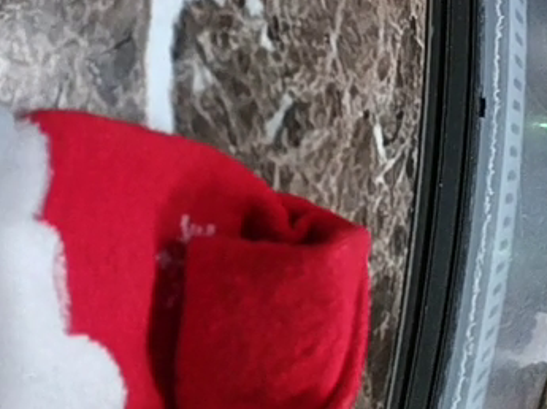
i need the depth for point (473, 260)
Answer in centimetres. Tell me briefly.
It's about 20.7cm away.
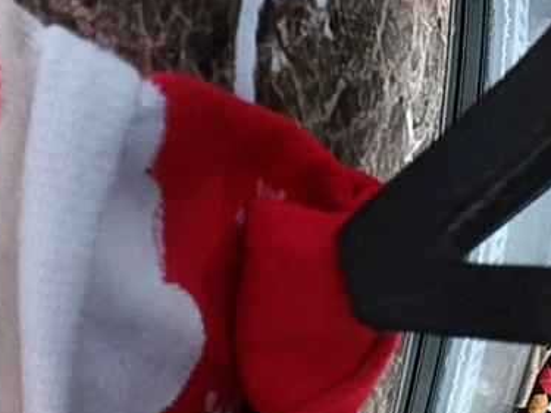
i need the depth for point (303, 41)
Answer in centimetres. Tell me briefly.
It's about 9.4cm away.
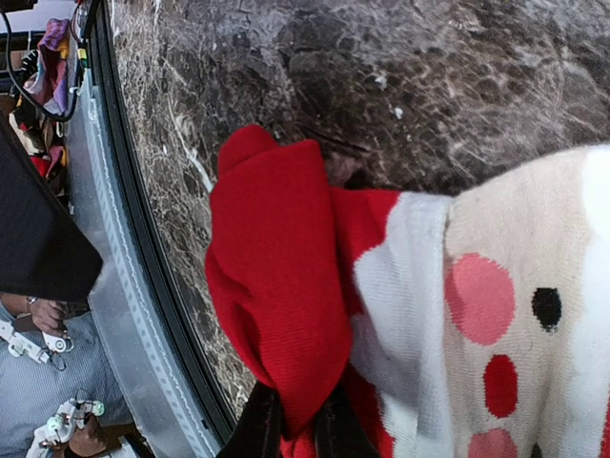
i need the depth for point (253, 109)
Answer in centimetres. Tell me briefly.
It's about 10.0cm away.
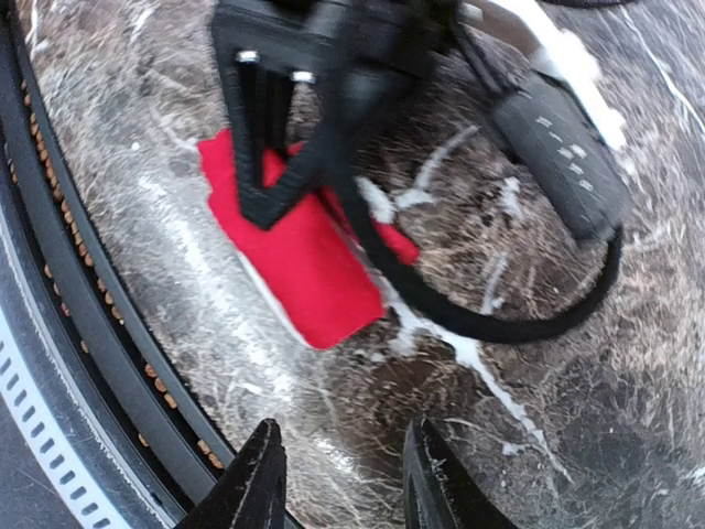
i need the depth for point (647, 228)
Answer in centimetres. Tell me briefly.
It's about 15.5cm away.
